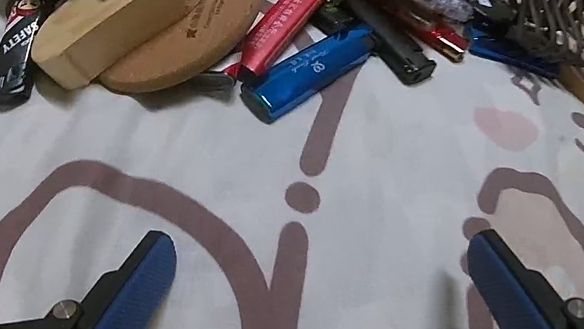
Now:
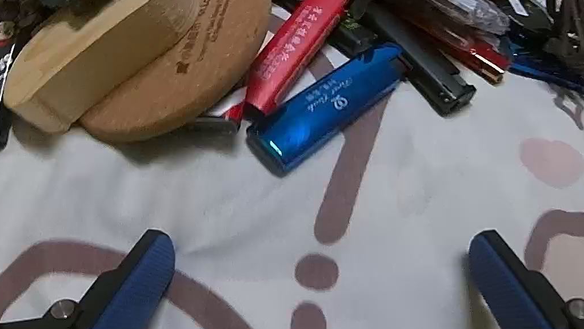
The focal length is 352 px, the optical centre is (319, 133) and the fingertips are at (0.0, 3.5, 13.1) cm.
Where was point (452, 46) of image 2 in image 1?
[417, 28]
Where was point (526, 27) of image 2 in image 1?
[489, 16]
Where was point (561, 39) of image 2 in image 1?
[518, 26]
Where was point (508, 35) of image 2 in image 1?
[472, 22]
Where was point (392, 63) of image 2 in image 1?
[364, 40]
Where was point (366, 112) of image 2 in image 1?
[340, 77]
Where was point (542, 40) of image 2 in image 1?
[504, 28]
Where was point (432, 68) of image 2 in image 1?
[398, 46]
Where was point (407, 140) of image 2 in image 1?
[375, 102]
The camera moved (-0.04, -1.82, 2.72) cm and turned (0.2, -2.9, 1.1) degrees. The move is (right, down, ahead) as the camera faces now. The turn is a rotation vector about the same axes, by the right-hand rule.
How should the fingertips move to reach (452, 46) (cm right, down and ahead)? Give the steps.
In image 1: (417, 28)
Lens distortion: large, but it mostly cancels out here
Corrected for the turn = (417, 28) rotated by (-0.2, 2.9, -1.1) degrees = (434, 26)
Disparity in y = 26 − 46 = -20 px
Pixels from centre = 26 − 133 = -107 px
Depth = (focal length × move down − pixels from centre × move ahead) ÷ disparity = (352 × (-1.82) − (-107) × 2.72) ÷ (-20) = (-640.64 − (-291.04)) ÷ (-20) = -349.6 ÷ (-20) = 17.5 cm
Right of the camera ≈ 7.1 cm
Down from the camera ≈ -4.7 cm
From the fingertips = (right, down, depth) − fingertips = (7.1, -4.7, 17.5) − (0.0, 3.5, 13.1) = (7.1, -8.2, 4.4) cm
Would the fingertips close on that exact spot? no
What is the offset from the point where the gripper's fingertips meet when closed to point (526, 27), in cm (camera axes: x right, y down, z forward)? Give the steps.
In image 1: (489, 16)
Lens distortion: too large to triangulate
Depth by eye ≈ 18.4 cm
Right of the camera ≈ 12.9 cm
Down from the camera ≈ -6.6 cm
From the fingertips = (right, down, depth) − fingertips = (12.9, -6.6, 18.4) − (0.0, 3.5, 13.1) = (12.9, -10.1, 5.3) cm
Would the fingertips close on that exact spot? no
